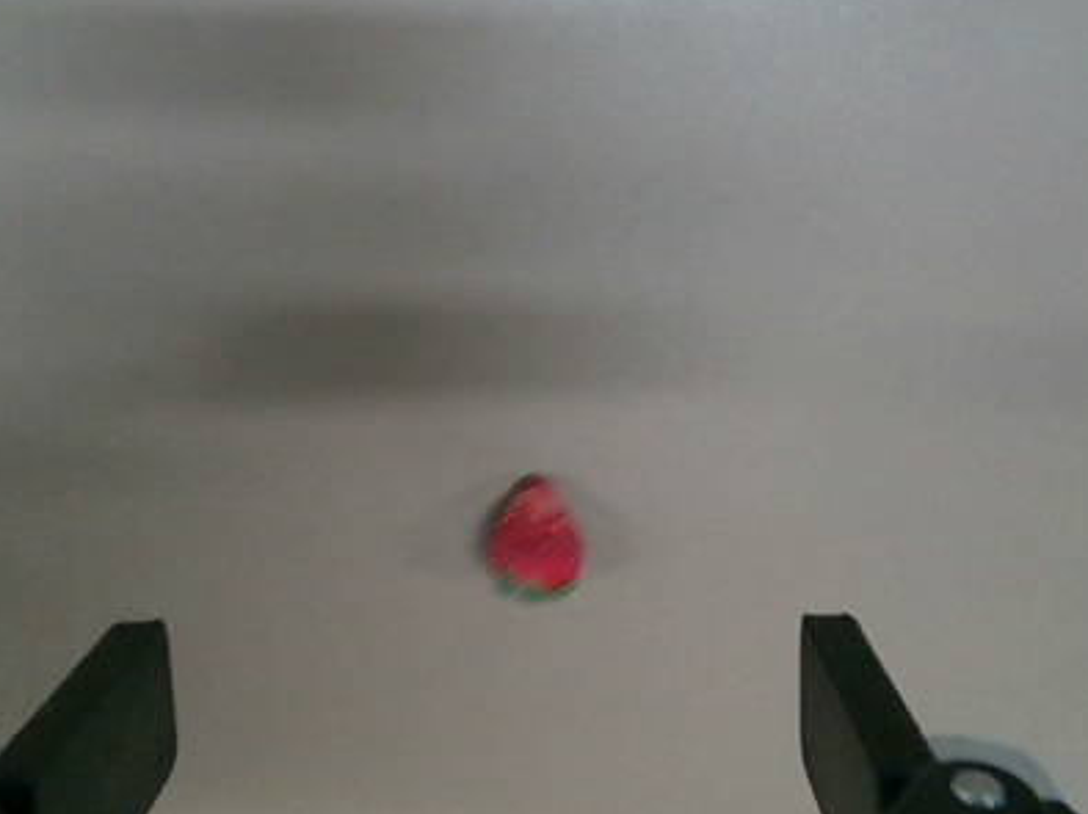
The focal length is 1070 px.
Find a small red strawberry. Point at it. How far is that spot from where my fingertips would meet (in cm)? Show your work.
Where the fingertips would meet: pixel (488, 641), depth ≈ 16.4 cm
Small red strawberry: pixel (531, 550), depth ≈ 34.6 cm
Forward = object depth - fingertip depth = 34.6 - 16.4 = 18.2 cm
Right of the fingertips ≈ 0.2 cm
Down from the fingertips ≈ 3.7 cm
Distance = sqrt(forward^2 + right^2 + down^2) = sqrt(18.2^2 + 0.2^2 + 3.7^2) = 18.6 cm
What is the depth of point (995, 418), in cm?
37.4
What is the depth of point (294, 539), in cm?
36.0
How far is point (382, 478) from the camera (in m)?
0.358
